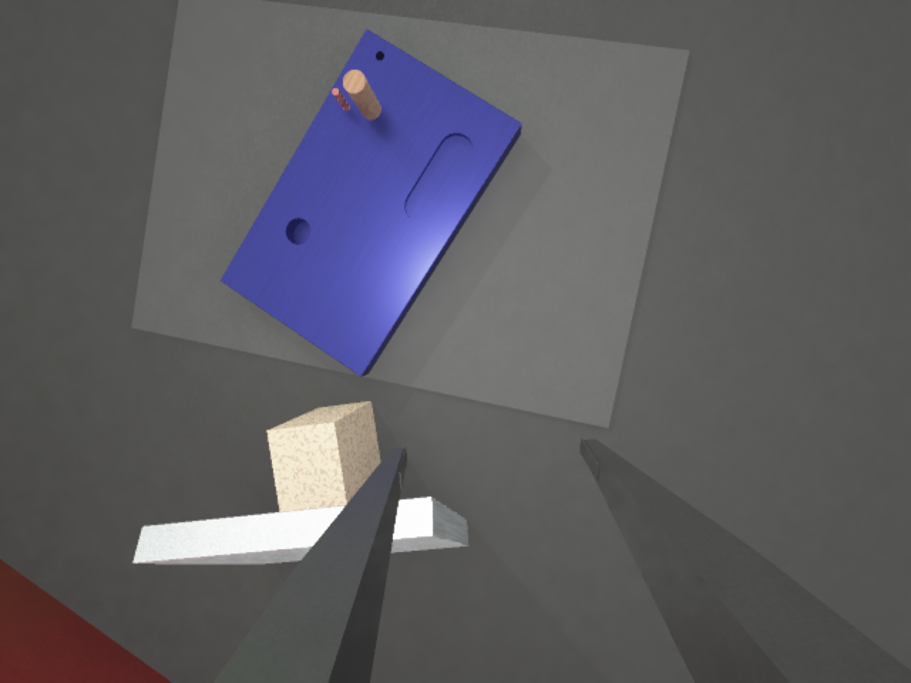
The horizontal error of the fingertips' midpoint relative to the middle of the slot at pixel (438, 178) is 15.4 cm.
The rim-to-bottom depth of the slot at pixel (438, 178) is 0.4 cm.
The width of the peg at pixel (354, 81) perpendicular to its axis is 1.5 cm.
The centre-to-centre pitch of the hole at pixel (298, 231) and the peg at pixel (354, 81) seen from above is 10.5 cm.
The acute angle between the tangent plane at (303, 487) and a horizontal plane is 0°.
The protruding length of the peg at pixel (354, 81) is 3.6 cm.
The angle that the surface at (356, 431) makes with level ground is 90°.
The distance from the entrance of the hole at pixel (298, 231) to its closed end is 1.2 cm.
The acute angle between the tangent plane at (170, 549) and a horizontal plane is 30°.
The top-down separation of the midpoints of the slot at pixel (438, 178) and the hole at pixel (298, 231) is 11.3 cm.
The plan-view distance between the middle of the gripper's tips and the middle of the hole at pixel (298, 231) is 18.9 cm.
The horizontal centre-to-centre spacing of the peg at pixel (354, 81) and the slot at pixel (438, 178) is 7.2 cm.
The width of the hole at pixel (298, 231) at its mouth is 2.0 cm.
